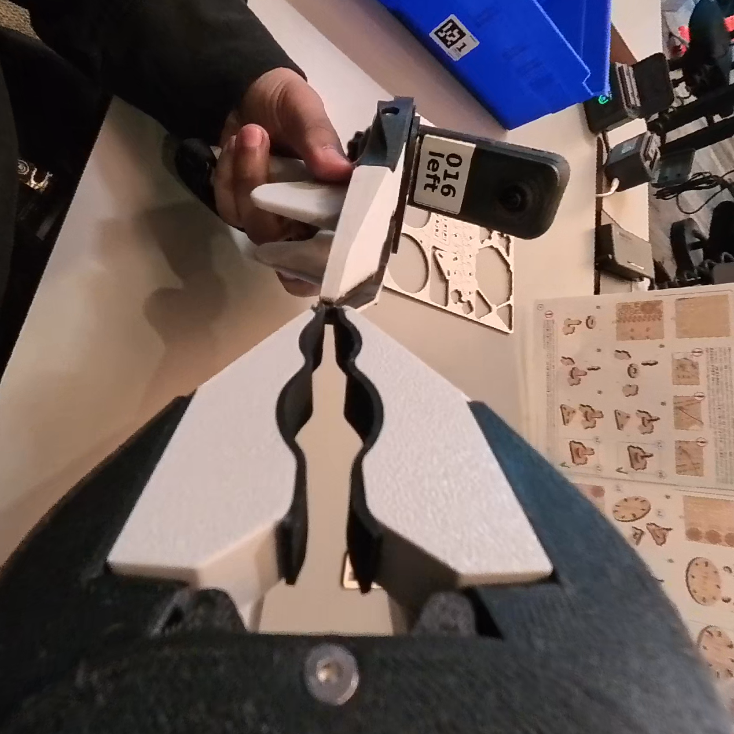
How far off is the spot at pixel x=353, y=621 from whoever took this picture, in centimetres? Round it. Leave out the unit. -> 33
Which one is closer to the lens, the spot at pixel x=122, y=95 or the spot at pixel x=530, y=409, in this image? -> spot at pixel x=122, y=95
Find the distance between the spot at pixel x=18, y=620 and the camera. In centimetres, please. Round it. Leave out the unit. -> 6
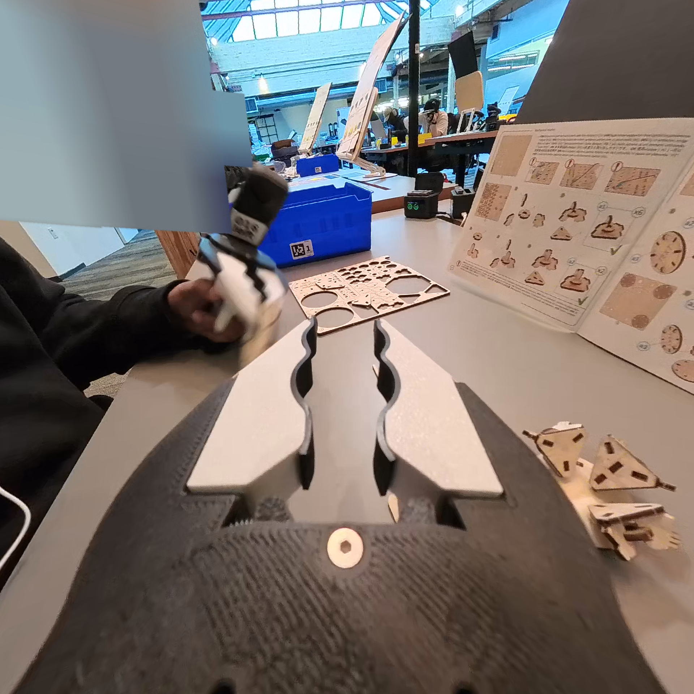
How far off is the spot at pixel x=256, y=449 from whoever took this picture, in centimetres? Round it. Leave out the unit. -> 7
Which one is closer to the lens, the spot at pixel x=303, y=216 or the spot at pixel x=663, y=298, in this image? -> spot at pixel x=663, y=298
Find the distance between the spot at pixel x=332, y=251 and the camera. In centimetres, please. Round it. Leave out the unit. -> 55
